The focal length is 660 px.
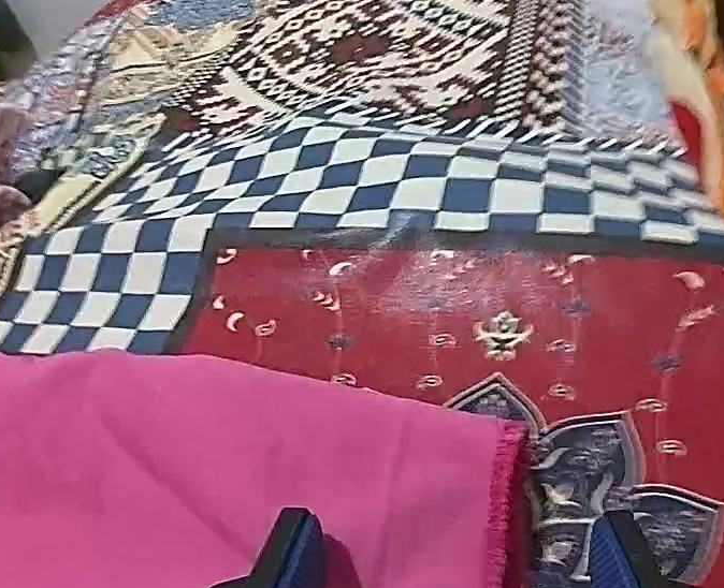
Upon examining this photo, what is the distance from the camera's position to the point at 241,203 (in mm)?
235

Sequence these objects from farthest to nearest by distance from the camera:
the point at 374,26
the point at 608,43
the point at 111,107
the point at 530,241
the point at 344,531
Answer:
the point at 111,107, the point at 374,26, the point at 608,43, the point at 530,241, the point at 344,531

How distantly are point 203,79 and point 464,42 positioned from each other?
0.153 metres

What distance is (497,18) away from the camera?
341 millimetres

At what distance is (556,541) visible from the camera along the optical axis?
5.35 inches

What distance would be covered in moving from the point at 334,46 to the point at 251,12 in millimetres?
187

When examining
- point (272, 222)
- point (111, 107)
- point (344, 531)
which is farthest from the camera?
point (111, 107)

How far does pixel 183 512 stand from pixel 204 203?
0.133 m

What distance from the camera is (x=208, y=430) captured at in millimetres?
144

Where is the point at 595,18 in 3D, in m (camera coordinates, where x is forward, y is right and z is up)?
(0.339, 0.127, 0.161)

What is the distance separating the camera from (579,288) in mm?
176

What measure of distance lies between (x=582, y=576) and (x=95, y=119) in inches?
19.11

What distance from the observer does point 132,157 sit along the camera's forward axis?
314mm

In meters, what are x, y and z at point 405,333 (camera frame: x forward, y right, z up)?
(0.181, 0.012, -0.011)

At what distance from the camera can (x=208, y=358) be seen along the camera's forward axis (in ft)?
0.516

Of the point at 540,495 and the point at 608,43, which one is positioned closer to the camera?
the point at 540,495

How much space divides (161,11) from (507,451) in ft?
1.826

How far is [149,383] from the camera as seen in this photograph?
0.155 m

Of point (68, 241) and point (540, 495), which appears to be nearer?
point (540, 495)

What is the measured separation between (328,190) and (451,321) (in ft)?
0.238

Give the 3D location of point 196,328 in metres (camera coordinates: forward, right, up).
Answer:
(0.200, -0.051, -0.010)

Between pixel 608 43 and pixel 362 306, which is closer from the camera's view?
pixel 362 306

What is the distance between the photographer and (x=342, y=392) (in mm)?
145
